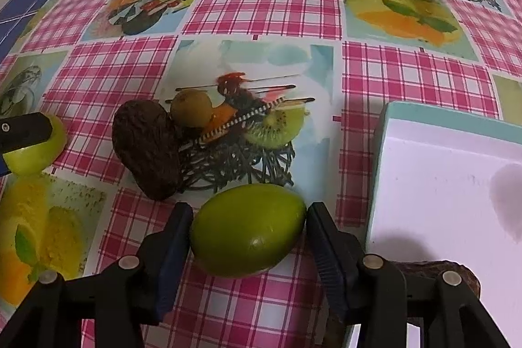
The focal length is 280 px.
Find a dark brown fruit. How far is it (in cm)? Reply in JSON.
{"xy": [143, 131], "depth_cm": 13.7}
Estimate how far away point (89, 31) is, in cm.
24.2
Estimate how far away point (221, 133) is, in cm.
16.4
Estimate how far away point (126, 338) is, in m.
0.05
